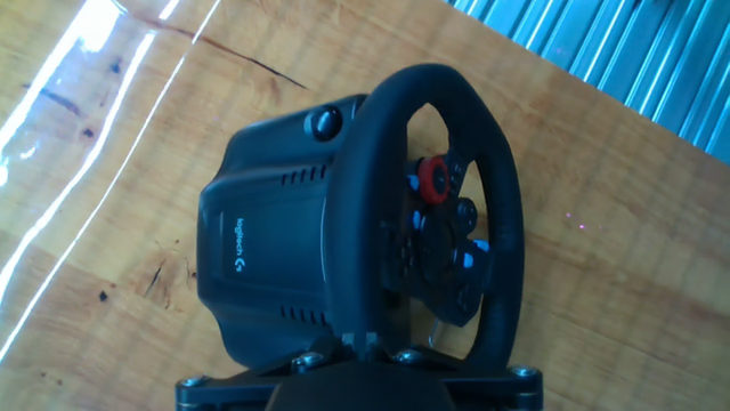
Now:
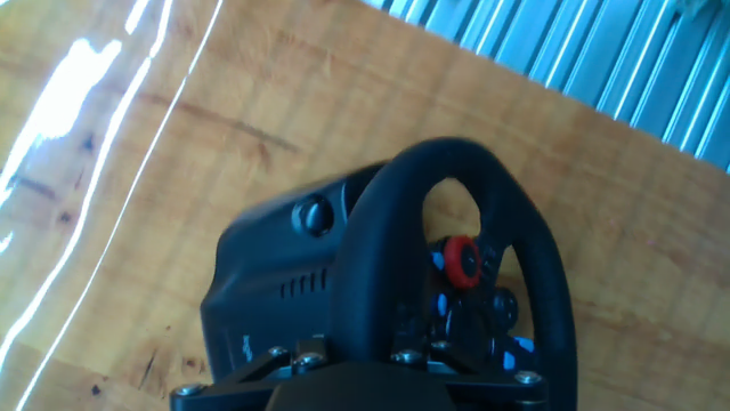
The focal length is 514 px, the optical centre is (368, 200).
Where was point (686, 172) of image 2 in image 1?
[643, 134]
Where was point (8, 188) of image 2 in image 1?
[37, 101]
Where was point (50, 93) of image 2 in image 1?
[83, 18]
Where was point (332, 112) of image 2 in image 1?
[338, 57]
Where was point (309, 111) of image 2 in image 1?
[318, 54]
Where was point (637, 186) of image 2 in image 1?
[601, 143]
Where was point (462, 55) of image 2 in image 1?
[455, 14]
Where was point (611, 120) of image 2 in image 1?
[581, 82]
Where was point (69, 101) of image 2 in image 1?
[99, 26]
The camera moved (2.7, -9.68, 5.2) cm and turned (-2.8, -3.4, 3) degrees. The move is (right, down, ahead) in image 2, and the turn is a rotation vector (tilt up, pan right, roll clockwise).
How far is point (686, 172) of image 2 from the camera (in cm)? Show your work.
Same point in image 1: (643, 134)
Lens distortion: small
Corrected for the turn = (643, 134) rotated by (2.8, 3.4, -3) degrees = (681, 90)
Parallax in y = 90 − 172 = -82 px
Pixels from centre = 90 − 200 = -110 px
Depth = (focal length × move down − pixels from centre × move ahead) / parallax = (514 × (-9.68) − (-110) × 5.2) / (-82) = (-4975.52 − (-572)) / (-82) = -4403.52 / (-82) = 53.7 cm
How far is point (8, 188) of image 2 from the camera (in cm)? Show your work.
Same point in image 1: (37, 101)
Lens distortion: small
Corrected for the turn = (37, 101) rotated by (2.8, 3.4, -3) degrees = (71, 95)
Parallax in y = 95 − 188 = -93 px
Pixels from centre = 95 − 200 = -105 px
Depth = (focal length × move down − pixels from centre × move ahead) / parallax = (514 × (-9.68) − (-105) × 5.2) / (-93) = (-4975.52 − (-546)) / (-93) = -4429.52 / (-93) = 47.6 cm
